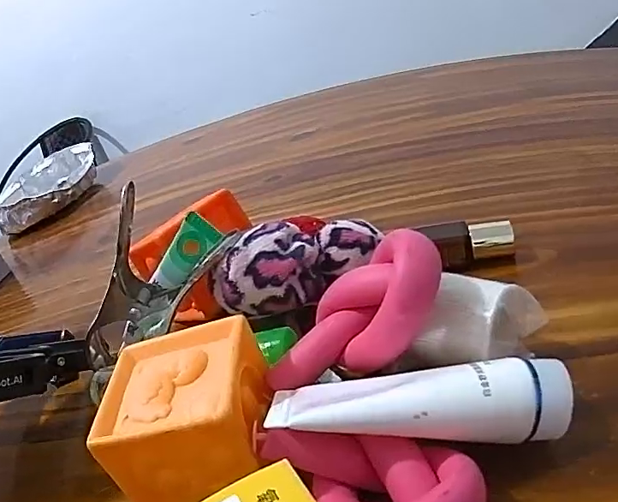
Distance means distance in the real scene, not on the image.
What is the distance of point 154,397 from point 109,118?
2.159m

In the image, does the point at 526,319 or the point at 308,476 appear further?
the point at 526,319

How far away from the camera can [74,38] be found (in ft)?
6.220

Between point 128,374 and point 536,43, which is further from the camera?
point 536,43

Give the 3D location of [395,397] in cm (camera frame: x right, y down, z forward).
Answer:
(2.5, 4.2, 14.7)

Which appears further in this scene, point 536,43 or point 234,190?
point 536,43

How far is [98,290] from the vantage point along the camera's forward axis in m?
0.383

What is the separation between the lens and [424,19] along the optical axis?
1.652m

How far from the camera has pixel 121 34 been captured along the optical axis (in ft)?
6.134

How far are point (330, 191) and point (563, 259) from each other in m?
0.193

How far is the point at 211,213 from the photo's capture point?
28.1 cm

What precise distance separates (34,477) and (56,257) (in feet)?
1.059

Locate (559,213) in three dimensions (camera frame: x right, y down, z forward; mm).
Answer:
(144, -28, 281)

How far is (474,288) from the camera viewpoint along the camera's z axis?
185 mm

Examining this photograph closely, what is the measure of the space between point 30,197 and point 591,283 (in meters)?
0.649

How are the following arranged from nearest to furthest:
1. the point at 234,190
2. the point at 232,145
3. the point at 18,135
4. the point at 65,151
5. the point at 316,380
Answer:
the point at 316,380, the point at 234,190, the point at 232,145, the point at 65,151, the point at 18,135

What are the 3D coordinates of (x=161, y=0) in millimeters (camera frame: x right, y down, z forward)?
(-515, -975, 1772)

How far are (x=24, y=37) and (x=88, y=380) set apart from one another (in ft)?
7.282

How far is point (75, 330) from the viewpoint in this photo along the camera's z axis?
0.337 m

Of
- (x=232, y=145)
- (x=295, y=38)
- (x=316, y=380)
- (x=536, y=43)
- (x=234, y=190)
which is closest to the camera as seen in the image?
(x=316, y=380)

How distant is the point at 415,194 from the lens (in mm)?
347

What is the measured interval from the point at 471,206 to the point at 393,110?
0.259 meters

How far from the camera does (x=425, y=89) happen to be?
0.579 metres
